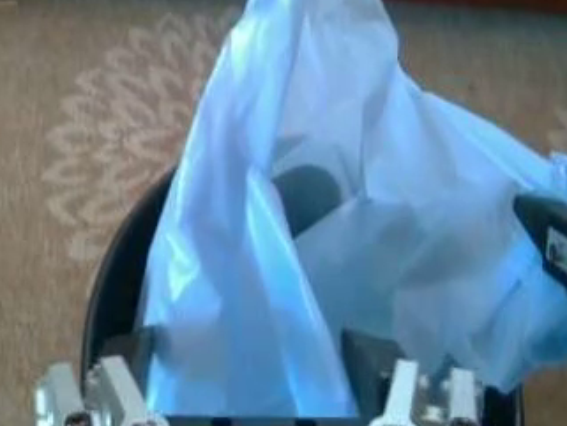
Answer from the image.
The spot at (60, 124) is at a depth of 26.9 inches.
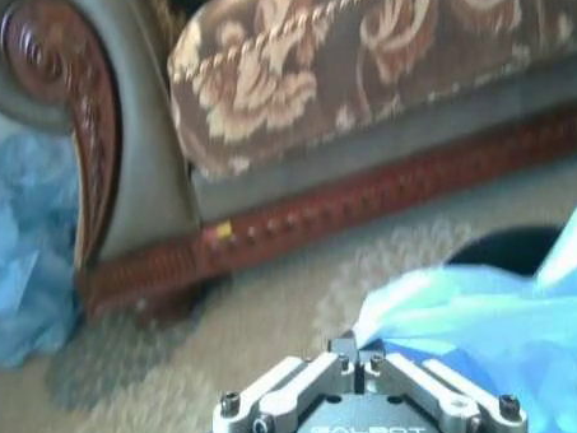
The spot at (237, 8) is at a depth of 27.5 inches.
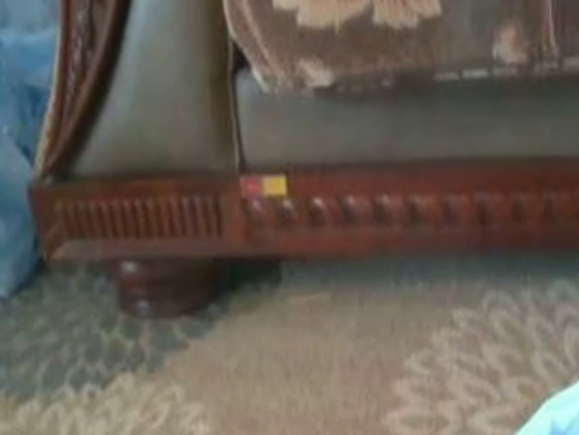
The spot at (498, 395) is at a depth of 24.7 inches.
